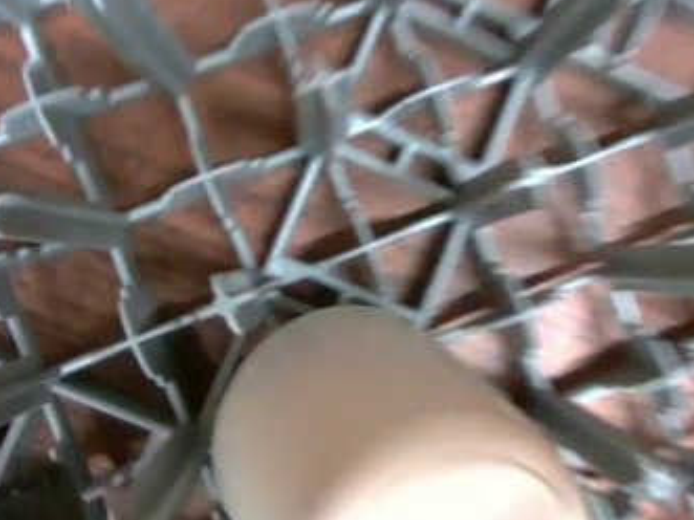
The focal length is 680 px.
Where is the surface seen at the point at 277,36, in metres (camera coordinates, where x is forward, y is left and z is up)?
(0.223, 0.022, 0.072)

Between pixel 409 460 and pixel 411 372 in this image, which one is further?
pixel 411 372

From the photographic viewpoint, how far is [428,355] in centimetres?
16.2

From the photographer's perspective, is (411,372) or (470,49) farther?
(470,49)

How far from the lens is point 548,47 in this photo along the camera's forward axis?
0.639ft

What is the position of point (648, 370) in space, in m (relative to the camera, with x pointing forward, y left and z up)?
(0.219, -0.101, -0.037)

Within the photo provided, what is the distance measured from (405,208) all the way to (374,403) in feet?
0.338

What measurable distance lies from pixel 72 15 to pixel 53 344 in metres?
0.108

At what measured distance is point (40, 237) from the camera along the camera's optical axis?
168mm

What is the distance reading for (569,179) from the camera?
228 millimetres

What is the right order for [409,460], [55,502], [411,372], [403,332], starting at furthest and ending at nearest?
1. [403,332]
2. [411,372]
3. [409,460]
4. [55,502]

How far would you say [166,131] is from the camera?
230 mm

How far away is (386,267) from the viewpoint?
22.8cm

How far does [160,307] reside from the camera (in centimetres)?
23.0

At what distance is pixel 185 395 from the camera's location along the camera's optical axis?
22.3 centimetres

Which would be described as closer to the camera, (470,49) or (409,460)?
(409,460)

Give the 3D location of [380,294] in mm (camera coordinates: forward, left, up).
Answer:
(226, -12, -11)

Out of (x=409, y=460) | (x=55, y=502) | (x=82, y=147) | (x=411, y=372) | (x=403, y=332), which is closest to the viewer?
(x=55, y=502)

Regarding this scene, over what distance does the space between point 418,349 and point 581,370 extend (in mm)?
98

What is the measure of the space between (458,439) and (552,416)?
0.112 metres

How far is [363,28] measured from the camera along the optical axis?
22.8 centimetres

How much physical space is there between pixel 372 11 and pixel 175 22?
0.065 metres

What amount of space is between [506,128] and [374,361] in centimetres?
11.0
